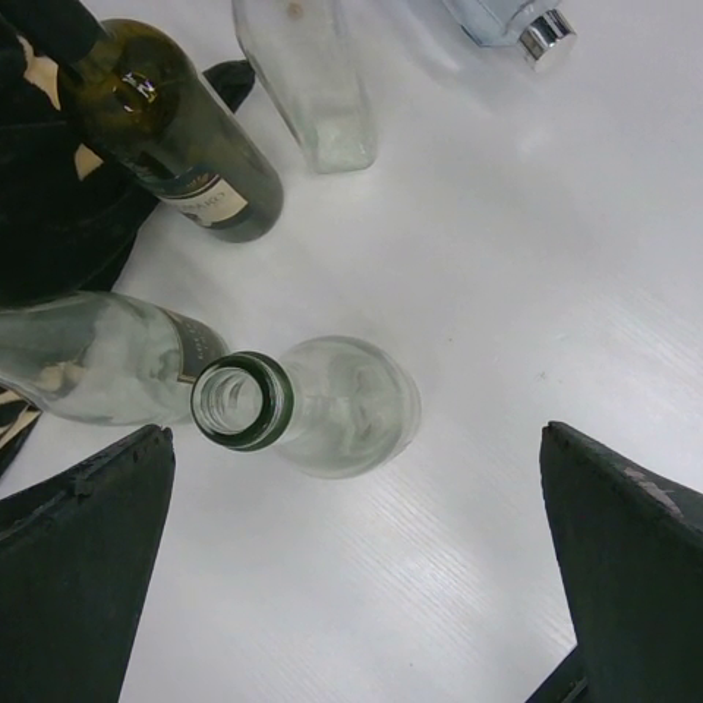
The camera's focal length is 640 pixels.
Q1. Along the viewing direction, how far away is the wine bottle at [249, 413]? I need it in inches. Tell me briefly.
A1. Around 7.6 inches.

